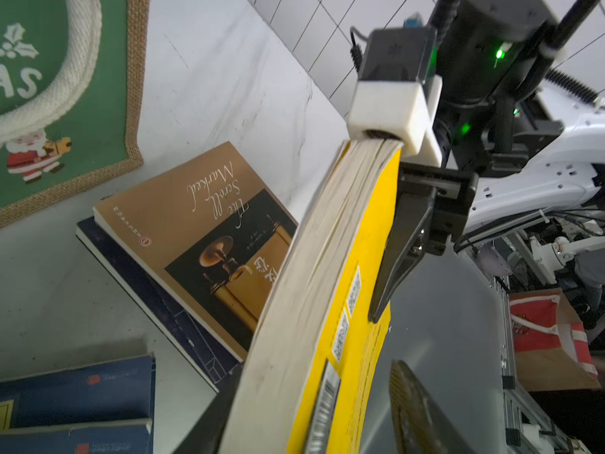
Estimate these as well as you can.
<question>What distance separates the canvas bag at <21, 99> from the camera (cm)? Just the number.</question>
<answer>18.0</answer>
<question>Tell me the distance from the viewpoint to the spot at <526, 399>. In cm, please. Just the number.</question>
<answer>56.7</answer>
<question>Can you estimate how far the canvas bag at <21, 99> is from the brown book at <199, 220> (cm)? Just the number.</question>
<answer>13.1</answer>
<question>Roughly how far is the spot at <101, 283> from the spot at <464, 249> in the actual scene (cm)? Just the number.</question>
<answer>79.3</answer>
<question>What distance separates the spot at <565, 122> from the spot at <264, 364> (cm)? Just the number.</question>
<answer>33.0</answer>
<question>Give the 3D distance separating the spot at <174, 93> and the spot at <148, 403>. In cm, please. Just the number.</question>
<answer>35.7</answer>
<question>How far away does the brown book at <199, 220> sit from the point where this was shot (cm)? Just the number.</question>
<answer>24.3</answer>
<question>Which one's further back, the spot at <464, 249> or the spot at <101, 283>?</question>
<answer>spot at <464, 249></answer>
